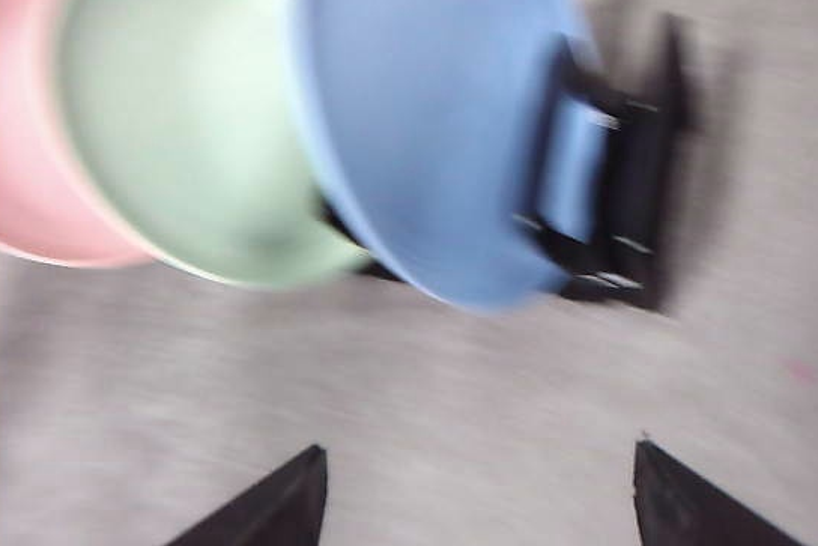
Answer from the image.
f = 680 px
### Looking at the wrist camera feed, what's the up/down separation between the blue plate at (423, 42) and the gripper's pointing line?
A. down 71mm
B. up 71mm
B

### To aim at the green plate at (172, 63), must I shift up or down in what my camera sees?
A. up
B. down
A

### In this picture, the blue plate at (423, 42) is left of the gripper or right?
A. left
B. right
A

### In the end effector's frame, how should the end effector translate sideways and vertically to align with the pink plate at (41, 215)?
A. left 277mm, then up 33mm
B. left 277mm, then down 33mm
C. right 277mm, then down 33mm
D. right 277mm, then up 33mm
B

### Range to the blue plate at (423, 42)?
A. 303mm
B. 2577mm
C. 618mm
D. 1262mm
A

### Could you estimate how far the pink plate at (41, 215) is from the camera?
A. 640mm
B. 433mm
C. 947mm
B

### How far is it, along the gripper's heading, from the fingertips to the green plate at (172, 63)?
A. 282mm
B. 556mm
A

